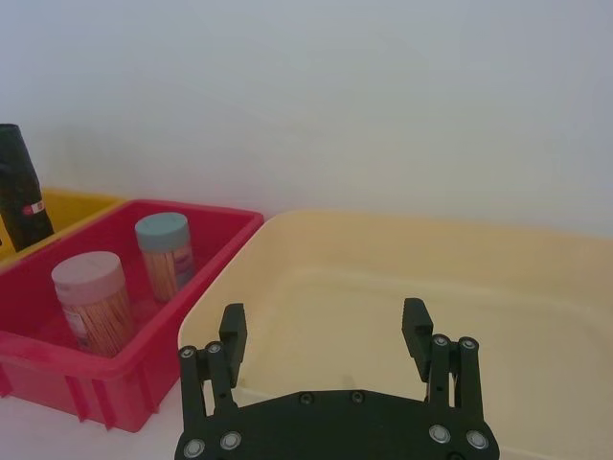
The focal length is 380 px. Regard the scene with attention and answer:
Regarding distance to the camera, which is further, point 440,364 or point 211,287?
point 211,287

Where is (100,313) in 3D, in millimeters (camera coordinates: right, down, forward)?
(-161, 66, 297)

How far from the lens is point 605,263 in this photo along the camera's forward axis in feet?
0.98

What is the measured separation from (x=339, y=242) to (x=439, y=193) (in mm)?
111

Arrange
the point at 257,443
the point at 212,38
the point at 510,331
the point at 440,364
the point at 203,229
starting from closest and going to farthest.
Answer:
the point at 257,443, the point at 440,364, the point at 510,331, the point at 212,38, the point at 203,229

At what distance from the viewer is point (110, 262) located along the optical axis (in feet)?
1.00

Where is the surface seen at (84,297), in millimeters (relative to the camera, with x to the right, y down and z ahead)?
(-167, 51, 286)

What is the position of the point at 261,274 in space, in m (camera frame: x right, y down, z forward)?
(-0.040, 0.042, 0.360)

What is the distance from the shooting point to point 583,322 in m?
0.31

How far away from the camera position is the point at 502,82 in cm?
33.2

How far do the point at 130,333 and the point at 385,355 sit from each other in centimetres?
21.7

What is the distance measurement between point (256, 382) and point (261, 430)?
0.19 m

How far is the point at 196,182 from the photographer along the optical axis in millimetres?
445

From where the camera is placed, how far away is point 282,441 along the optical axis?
100 millimetres

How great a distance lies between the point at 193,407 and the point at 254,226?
281 millimetres

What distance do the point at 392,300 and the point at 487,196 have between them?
0.14 m

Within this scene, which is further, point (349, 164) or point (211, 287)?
point (349, 164)

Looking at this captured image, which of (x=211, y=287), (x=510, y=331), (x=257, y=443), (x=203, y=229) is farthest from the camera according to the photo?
(x=203, y=229)

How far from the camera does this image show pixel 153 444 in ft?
0.82

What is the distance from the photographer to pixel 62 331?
349mm

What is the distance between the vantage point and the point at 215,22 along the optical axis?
1.168ft

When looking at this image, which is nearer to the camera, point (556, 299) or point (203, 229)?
point (556, 299)

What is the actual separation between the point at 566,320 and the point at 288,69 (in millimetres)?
333
